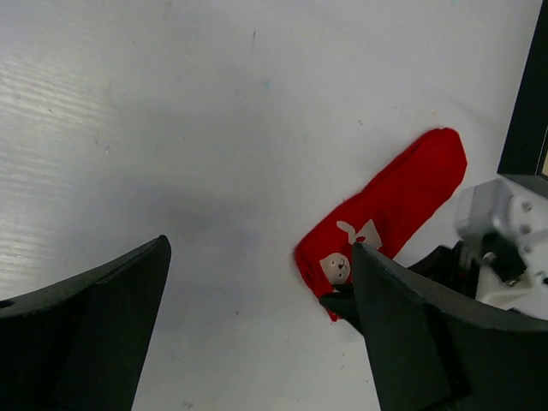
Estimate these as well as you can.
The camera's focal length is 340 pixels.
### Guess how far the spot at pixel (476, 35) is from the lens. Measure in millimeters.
383

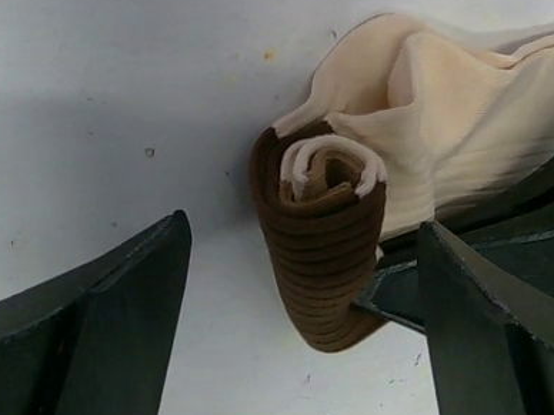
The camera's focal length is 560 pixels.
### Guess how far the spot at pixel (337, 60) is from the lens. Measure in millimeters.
171

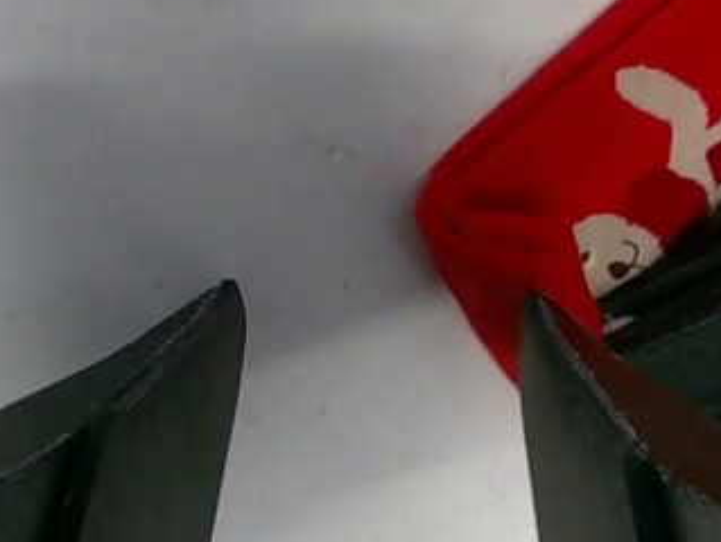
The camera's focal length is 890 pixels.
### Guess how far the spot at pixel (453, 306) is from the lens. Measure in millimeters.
176

